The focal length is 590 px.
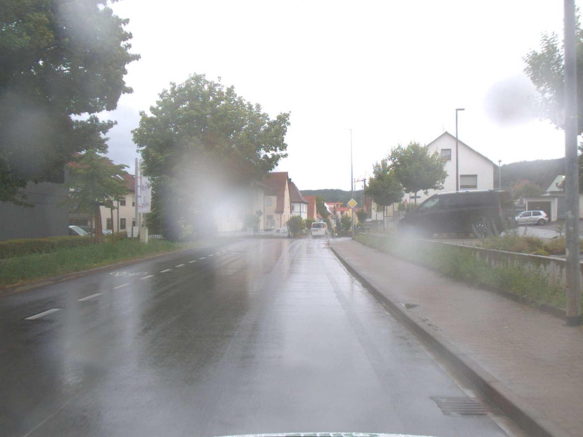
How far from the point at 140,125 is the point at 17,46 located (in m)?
31.3

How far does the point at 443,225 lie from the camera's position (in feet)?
83.1

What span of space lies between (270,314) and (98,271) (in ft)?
26.6

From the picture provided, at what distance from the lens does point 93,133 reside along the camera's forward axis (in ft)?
46.4

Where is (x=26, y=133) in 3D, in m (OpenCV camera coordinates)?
(-5.27, -1.60, 11.77)

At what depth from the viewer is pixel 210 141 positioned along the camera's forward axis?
3944 cm

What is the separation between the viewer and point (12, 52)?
9.36 m

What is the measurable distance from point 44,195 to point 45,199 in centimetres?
22

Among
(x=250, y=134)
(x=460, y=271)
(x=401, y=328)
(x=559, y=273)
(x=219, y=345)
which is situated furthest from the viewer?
(x=250, y=134)

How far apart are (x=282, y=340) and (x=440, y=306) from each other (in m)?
3.44

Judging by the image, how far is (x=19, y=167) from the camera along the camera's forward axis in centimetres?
1269

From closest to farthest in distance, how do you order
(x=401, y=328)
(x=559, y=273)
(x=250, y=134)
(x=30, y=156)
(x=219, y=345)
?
(x=219, y=345) → (x=401, y=328) → (x=559, y=273) → (x=30, y=156) → (x=250, y=134)

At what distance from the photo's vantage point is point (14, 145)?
1250 cm

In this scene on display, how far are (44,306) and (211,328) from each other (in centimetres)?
361

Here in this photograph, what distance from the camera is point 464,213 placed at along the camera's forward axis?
24.7 meters

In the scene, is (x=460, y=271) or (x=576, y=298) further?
(x=460, y=271)

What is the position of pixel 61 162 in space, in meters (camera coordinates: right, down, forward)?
(-4.90, -1.15, 12.61)

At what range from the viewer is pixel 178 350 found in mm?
6924

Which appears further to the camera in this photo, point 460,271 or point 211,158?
point 211,158

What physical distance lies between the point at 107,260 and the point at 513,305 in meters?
12.7

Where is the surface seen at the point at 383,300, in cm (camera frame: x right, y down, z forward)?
(176, 150, 1124)

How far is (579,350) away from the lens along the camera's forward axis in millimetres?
6246

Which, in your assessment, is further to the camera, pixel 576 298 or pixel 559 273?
pixel 559 273
